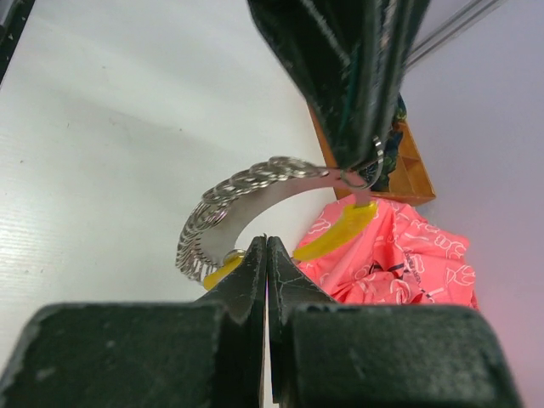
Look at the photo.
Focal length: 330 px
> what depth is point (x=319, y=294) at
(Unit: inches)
The depth is 3.3 in.
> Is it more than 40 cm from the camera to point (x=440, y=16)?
Yes.
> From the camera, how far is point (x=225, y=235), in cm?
16.2 cm, roughly.
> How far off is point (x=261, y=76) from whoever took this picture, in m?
I'd say 0.550 m.
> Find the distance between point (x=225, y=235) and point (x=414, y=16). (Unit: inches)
I get 4.6 in.
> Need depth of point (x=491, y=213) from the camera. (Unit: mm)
Looks like 600 mm.
